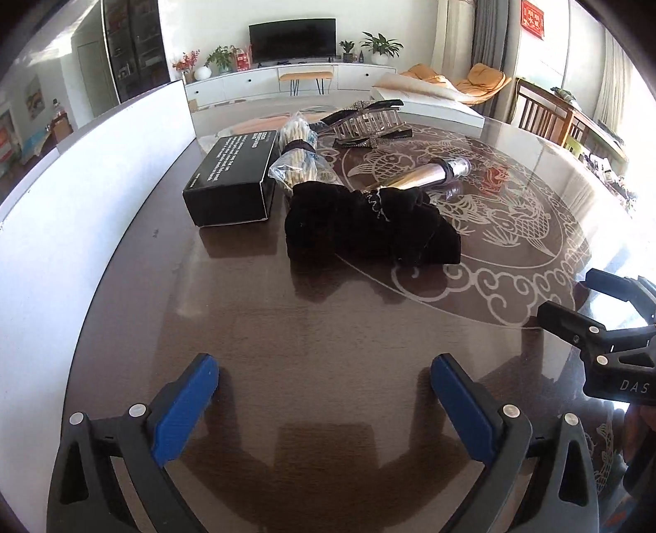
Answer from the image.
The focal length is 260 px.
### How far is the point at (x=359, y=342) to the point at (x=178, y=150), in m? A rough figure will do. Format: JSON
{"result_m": 0.32}

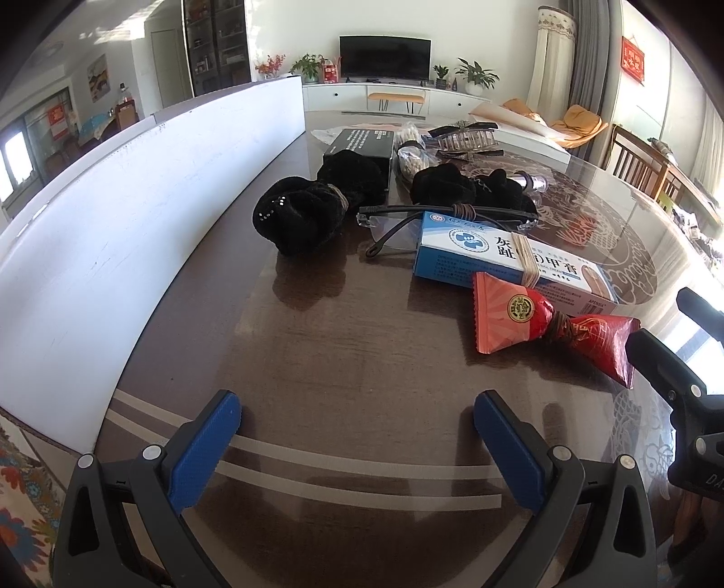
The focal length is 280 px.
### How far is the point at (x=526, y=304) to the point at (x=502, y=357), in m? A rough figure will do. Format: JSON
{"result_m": 0.03}

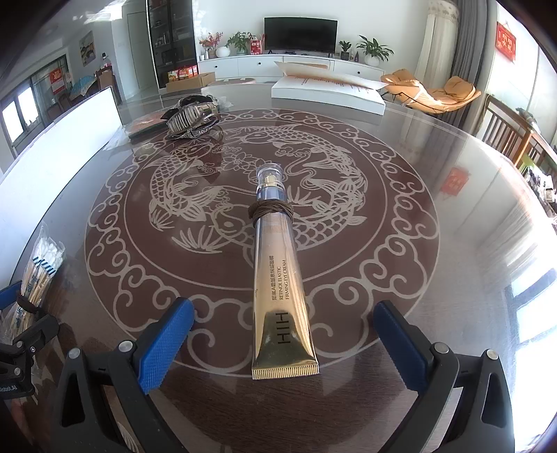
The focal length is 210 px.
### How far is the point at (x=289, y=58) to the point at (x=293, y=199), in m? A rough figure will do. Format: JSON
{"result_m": 2.80}

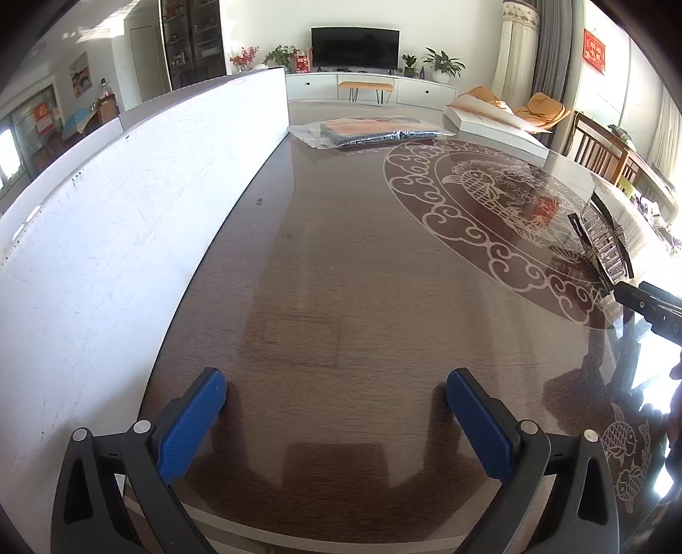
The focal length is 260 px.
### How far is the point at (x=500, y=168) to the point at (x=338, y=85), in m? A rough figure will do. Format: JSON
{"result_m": 2.67}

